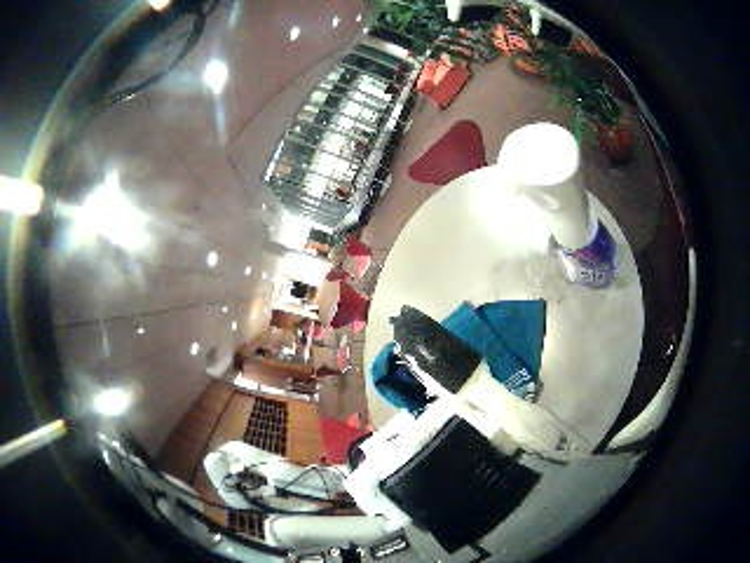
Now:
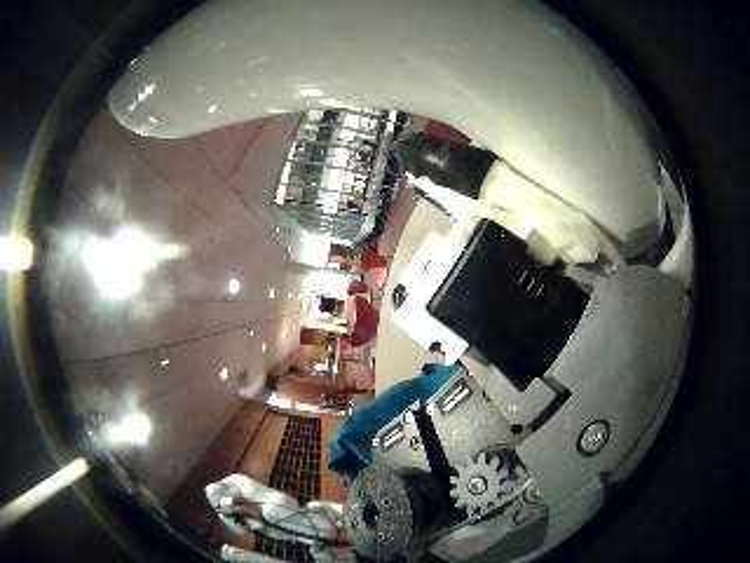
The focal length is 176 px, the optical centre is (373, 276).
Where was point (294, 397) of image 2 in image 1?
[259, 379]
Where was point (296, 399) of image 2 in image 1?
[261, 382]
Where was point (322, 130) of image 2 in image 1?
[321, 113]
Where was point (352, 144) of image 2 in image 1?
[349, 132]
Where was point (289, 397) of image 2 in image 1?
[254, 379]
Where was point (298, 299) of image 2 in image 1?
[272, 280]
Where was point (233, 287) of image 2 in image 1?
[211, 260]
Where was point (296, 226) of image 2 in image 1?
[279, 205]
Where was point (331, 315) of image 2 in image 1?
[302, 300]
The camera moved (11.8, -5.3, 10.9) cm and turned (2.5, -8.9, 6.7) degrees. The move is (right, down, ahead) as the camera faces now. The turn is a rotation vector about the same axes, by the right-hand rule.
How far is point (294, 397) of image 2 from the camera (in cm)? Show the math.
In image 1: (259, 379)
Lens distortion: too large to triangulate
Estimated depth: about 413.2 cm
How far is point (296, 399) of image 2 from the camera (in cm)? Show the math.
In image 1: (261, 382)
Lens distortion: too large to triangulate
Estimated depth: about 409.0 cm
